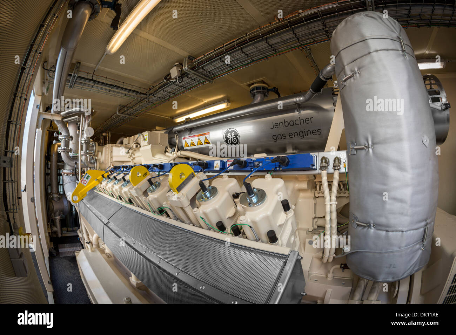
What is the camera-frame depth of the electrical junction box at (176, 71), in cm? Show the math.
Edges: (176, 63), (176, 78)
True span across the view ≈ 24.2 cm
Span in the image = 78 - 63 = 15 px
Focal length ≈ 180 px
Depth = focal length * true span / span in the image = 180 * 24.2 / 15 = 290.4 cm
